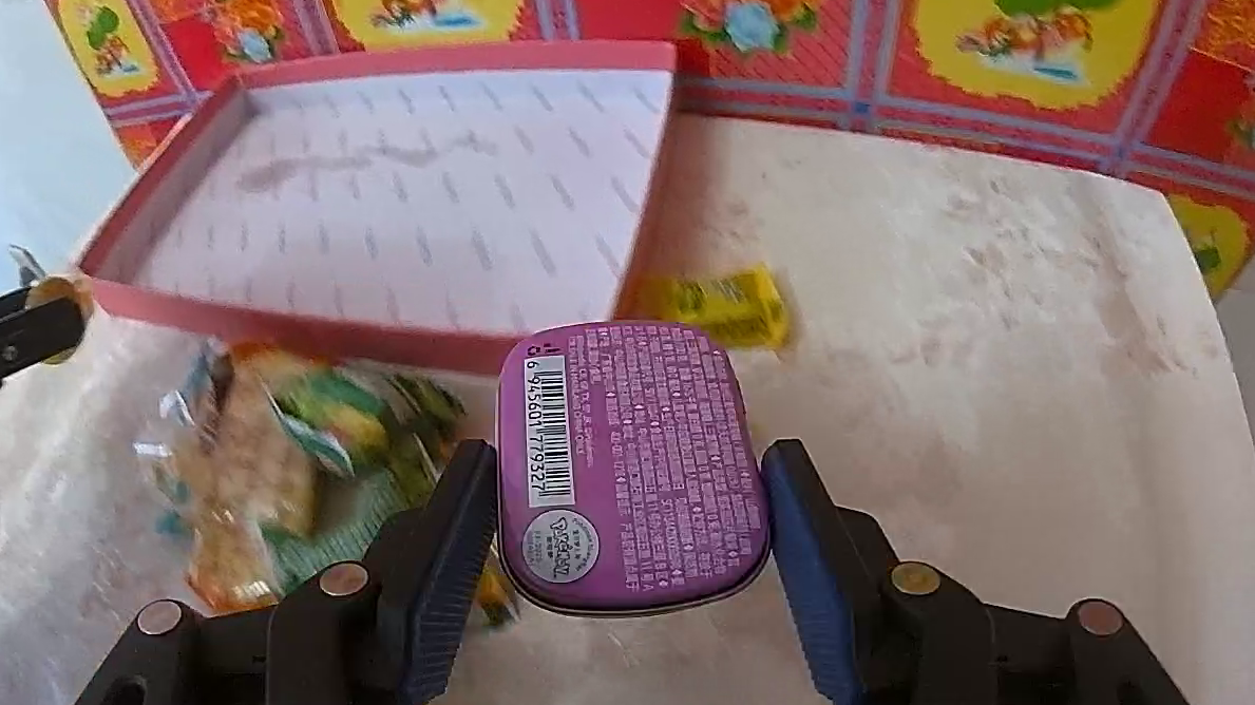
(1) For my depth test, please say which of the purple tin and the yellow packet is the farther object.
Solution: the yellow packet
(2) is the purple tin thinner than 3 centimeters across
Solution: no
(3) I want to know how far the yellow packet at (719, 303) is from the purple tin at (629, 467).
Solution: about 11.0 centimeters
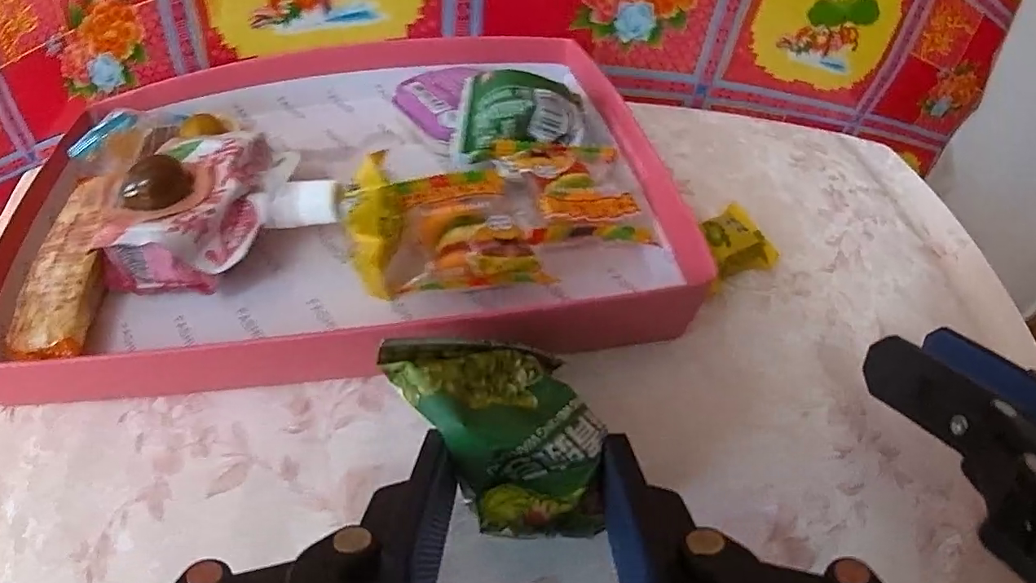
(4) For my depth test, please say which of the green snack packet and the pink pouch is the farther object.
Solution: the pink pouch
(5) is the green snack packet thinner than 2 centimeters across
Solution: no
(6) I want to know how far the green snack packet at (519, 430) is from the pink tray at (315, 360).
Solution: about 6.3 centimeters
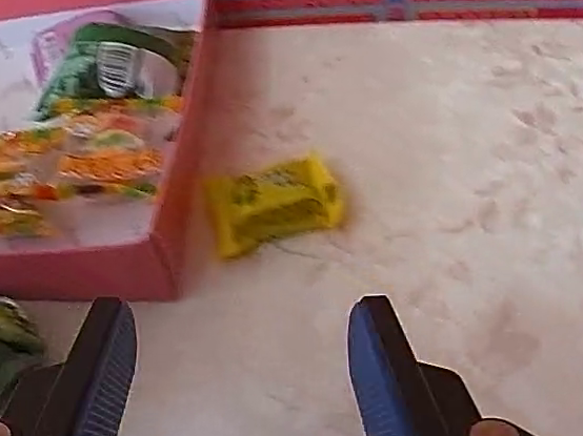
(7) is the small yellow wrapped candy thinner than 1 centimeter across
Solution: no
